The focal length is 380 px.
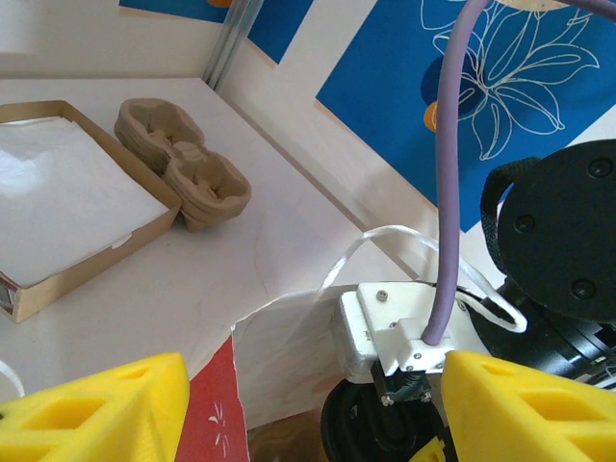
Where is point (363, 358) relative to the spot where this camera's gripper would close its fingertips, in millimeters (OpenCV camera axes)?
(23, 23, 78)

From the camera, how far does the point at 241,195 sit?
1.776 ft

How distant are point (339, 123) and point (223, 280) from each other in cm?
44.7

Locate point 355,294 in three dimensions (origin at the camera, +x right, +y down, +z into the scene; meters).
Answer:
(0.025, 0.033, 0.199)

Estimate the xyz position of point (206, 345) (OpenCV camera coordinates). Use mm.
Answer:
(-117, 131, 432)

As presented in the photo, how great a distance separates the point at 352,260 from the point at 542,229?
57.9 centimetres

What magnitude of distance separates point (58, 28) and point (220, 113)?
312 millimetres

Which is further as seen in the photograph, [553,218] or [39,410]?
[553,218]

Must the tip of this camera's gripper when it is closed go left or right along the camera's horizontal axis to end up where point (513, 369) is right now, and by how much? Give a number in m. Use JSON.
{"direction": "right", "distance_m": 0.042}

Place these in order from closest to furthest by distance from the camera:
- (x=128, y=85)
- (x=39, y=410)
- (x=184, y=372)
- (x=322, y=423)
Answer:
(x=39, y=410) < (x=184, y=372) < (x=322, y=423) < (x=128, y=85)

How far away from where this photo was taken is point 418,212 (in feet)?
2.55

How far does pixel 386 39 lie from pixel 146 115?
1.483 ft

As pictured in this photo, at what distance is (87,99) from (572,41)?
0.77m

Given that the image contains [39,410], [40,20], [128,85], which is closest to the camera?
[39,410]

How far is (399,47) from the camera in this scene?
2.280ft

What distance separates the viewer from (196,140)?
0.56 meters

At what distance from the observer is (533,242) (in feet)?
0.42

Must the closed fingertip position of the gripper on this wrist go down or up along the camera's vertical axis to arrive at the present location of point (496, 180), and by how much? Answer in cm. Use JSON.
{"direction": "up", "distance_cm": 5.5}

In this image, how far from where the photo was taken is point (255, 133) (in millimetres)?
824

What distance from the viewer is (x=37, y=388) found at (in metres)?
0.32

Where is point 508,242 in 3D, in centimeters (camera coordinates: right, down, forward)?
(7.1, 0.4, 13.4)

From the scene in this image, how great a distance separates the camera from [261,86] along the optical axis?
2.797 feet

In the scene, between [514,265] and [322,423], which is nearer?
[514,265]

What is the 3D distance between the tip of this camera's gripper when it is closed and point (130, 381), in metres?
0.04

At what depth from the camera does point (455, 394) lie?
8.6 cm

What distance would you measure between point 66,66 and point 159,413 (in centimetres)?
70.6
